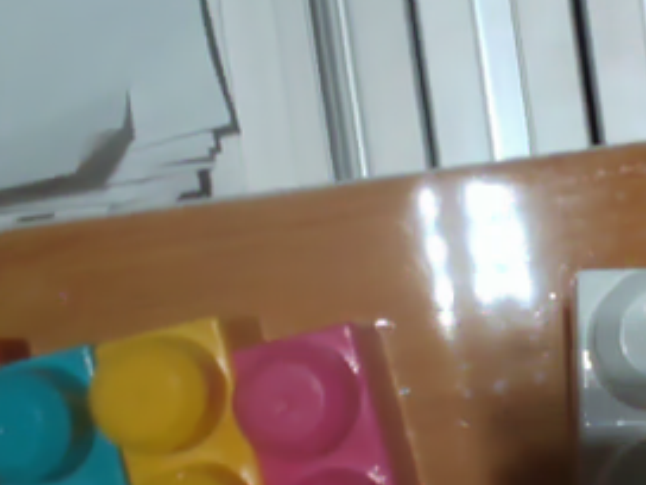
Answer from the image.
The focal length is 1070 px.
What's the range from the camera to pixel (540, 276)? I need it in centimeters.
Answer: around 28.9 cm
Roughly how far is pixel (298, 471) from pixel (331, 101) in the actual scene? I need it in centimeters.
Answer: around 10.7 cm
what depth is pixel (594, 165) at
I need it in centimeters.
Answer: around 28.9 cm
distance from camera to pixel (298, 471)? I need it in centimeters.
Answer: around 25.4 cm
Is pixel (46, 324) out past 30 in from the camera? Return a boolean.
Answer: false
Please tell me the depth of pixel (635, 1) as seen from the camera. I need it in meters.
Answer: around 0.294 m
